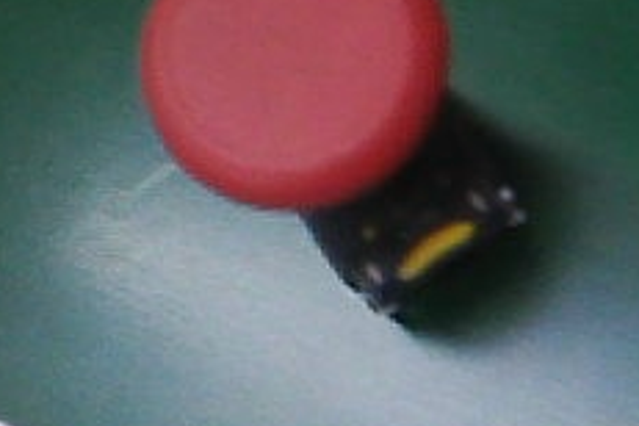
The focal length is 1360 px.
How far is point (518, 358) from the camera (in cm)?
22.4
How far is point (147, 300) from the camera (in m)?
0.233
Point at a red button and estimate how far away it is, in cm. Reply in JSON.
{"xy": [300, 31], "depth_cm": 15.9}
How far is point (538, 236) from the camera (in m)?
0.229
